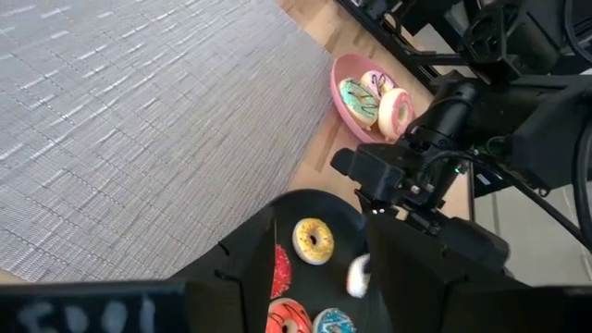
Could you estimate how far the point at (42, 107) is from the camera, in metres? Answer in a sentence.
The point at (42, 107) appears at a camera distance of 0.273 m.

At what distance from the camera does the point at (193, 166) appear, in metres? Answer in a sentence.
Seen from the camera, the point at (193, 166) lies at a depth of 0.330 m.

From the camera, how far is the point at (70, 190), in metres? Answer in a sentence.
The distance between the lens and the point at (70, 190) is 0.256 m.

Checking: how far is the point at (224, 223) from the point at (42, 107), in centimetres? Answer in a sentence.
A straight line from the point at (224, 223) to the point at (42, 107) would be 20.0 cm long.

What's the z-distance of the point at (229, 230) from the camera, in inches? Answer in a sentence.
The point at (229, 230) appears at a camera distance of 12.6 in.

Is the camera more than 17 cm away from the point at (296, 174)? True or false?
true

